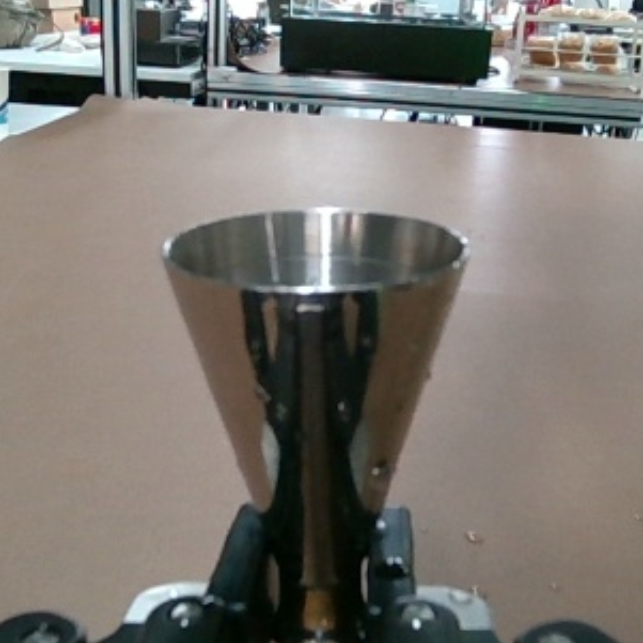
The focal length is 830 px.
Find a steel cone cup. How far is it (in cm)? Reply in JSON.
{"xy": [312, 308], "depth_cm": 10.1}
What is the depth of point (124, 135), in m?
1.051
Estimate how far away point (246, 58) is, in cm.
200.0
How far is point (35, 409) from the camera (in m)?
0.387
